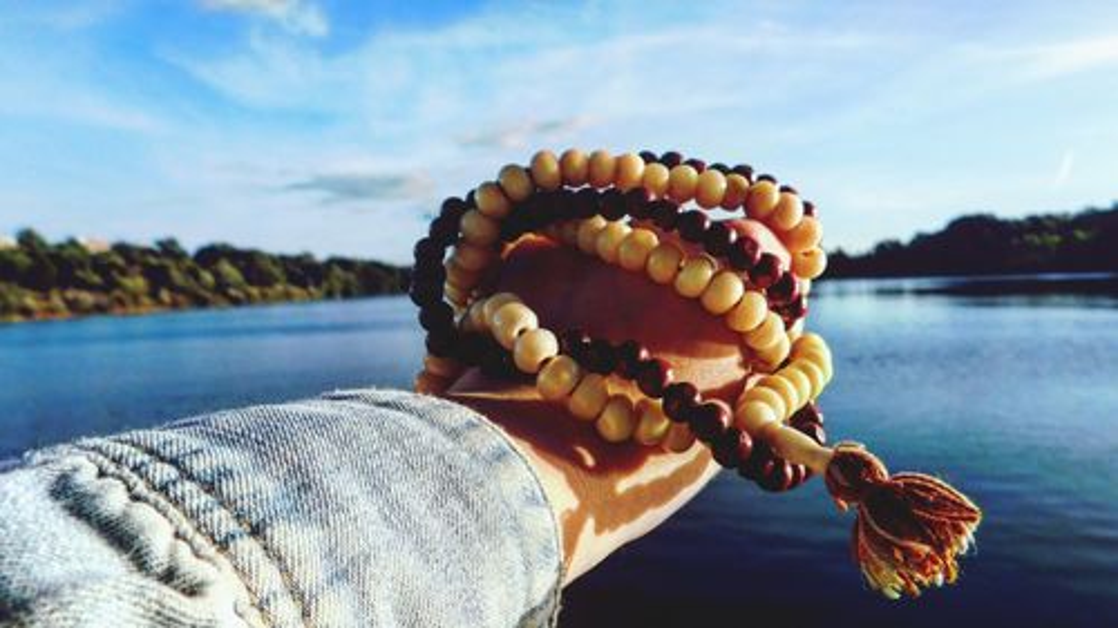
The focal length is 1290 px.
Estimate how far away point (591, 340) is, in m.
0.325
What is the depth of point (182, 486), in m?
0.216
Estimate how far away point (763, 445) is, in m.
0.317
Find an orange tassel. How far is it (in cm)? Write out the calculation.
Position in the image: (902, 521)
Edge pixels: (832, 457), (955, 575)
Span in the image = √((955 - 832)² + (575 - 457)²) = 170 px
True span ≈ 3.8 cm
Distance = focal length × true span / span in the image = 1290 × 3.8 / 170 = 28.8 cm
